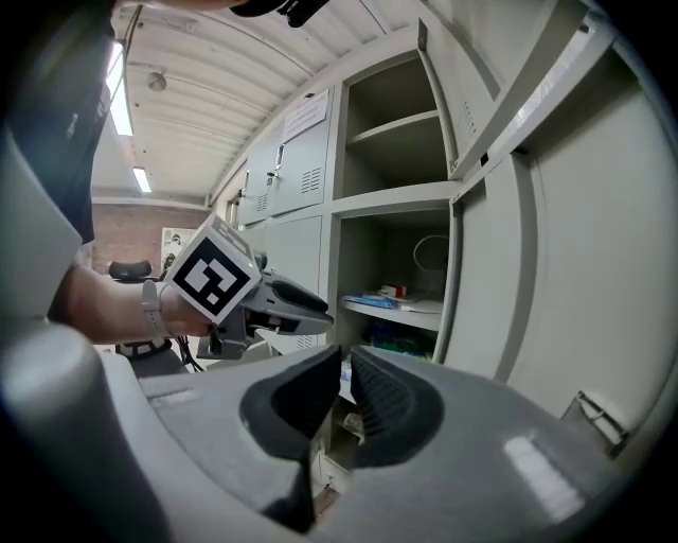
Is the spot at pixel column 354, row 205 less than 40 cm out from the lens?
Yes.
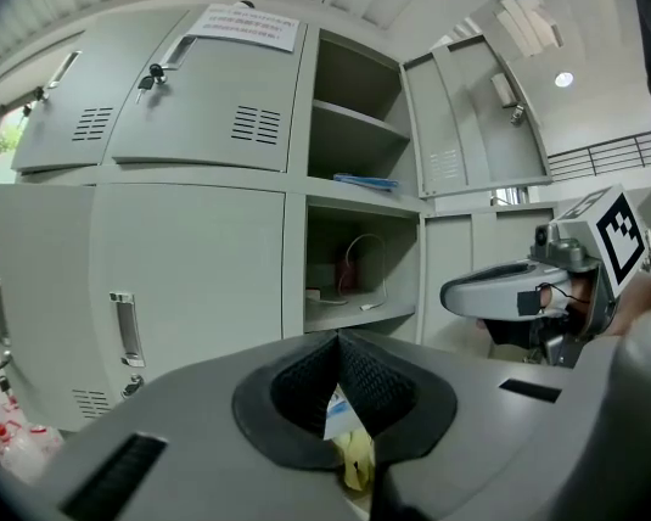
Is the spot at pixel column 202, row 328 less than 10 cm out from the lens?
No.
